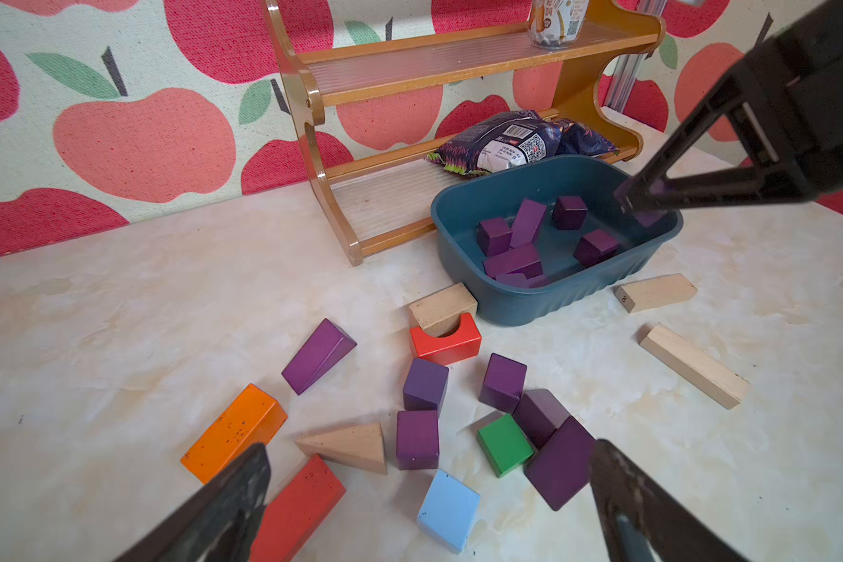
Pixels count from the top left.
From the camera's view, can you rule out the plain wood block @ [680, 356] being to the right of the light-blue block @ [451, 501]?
no
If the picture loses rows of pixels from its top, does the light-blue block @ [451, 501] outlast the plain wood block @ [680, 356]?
yes
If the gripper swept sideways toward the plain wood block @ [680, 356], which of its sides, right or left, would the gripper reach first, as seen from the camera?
left
